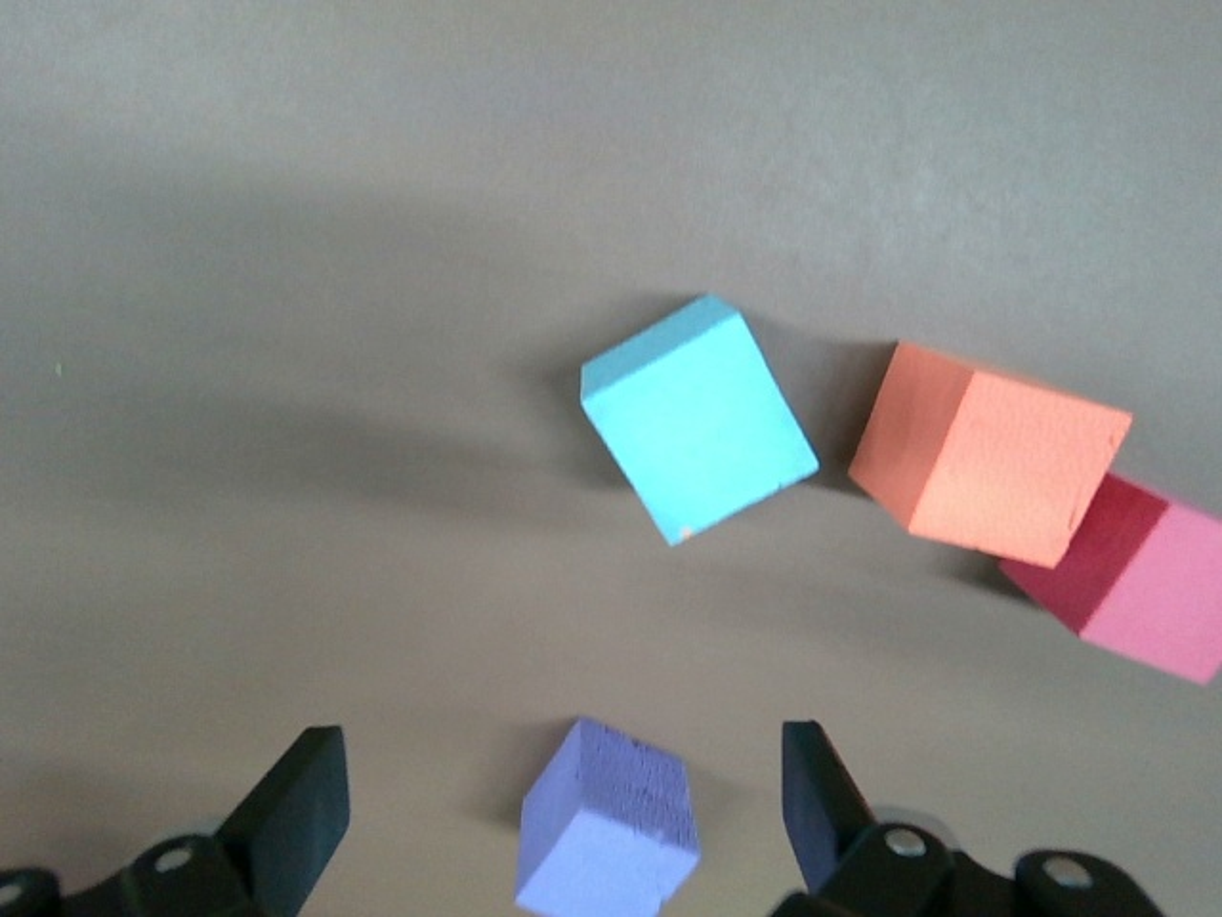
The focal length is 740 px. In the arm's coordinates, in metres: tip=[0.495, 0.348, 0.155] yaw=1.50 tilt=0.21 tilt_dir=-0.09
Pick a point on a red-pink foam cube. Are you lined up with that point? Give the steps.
Red-pink foam cube: at (1135, 587)
Spot straight below the gripper: (587, 483)
Gap right in the image ~ 0.201 m
Gap up in the image ~ -0.023 m
Image right, in the arm's axes = (cos(yaw), sin(yaw)) = (cos(1.50), sin(1.50)) = (0.071, 0.997)
Image up, in the arm's axes = (-sin(yaw), cos(yaw)) = (-0.997, 0.071)
Move = gap right * image right + gap up * image up = 0.201 * (0.071, 0.997) + (-0.023) * (-0.997, 0.071) = (0.037, 0.199) m
New position = tip + move = (0.495, 0.348) + (0.037, 0.199) = (0.532, 0.547) m
Distance to move = sqrt(0.037**2 + 0.199**2) = 0.202 m
Lined up (within 0.02 m)? 0.202 >= 0.02, so no
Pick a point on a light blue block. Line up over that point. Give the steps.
Light blue block: at (684, 402)
Spot straight below the gripper: (587, 483)
Gap right in the image ~ 0.035 m
Gap up in the image ~ 0.050 m
Image right, in the arm's axes = (cos(yaw), sin(yaw)) = (cos(1.50), sin(1.50)) = (0.071, 0.997)
Image up, in the arm's axes = (-sin(yaw), cos(yaw)) = (-0.997, 0.071)
Move = gap right * image right + gap up * image up = 0.035 * (0.071, 0.997) + 0.050 * (-0.997, 0.071) = (-0.047, 0.038) m
New position = tip + move = (0.495, 0.348) + (-0.047, 0.038) = (0.448, 0.386) m
Distance to move = sqrt((-0.047)**2 + 0.038**2) = 0.060 m
Lined up before the move (within 0.02 m)? 0.060 >= 0.02, so no
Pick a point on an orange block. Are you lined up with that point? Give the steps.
Orange block: at (986, 459)
Spot straight below the gripper: (587, 483)
Gap right in the image ~ 0.136 m
Gap up in the image ~ 0.029 m
Image right, in the arm's axes = (cos(yaw), sin(yaw)) = (cos(1.50), sin(1.50)) = (0.071, 0.997)
Image up, in the arm's axes = (-sin(yaw), cos(yaw)) = (-0.997, 0.071)
Move = gap right * image right + gap up * image up = 0.136 * (0.071, 0.997) + 0.029 * (-0.997, 0.071) = (-0.019, 0.138) m
New position = tip + move = (0.495, 0.348) + (-0.019, 0.138) = (0.476, 0.486) m
Distance to move = sqrt((-0.019)**2 + 0.138**2) = 0.139 m
Lined up (within 0.02 m)? 0.139 >= 0.02, so no
